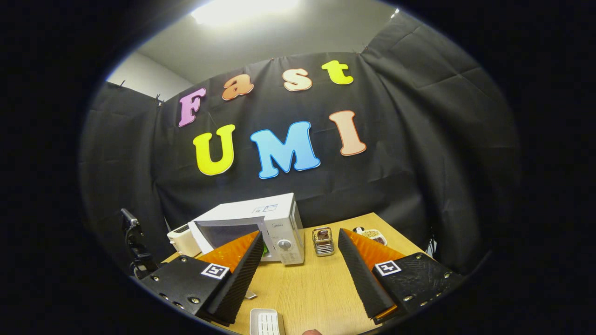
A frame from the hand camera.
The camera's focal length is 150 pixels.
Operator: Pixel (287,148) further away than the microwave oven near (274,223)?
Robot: yes
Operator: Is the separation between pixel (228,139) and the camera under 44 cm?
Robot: no
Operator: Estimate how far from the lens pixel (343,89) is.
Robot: 80.4 cm
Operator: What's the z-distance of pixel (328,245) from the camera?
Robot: 47.6 cm
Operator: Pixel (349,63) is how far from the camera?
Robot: 80.6 cm
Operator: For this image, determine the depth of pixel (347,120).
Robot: 79.9 cm
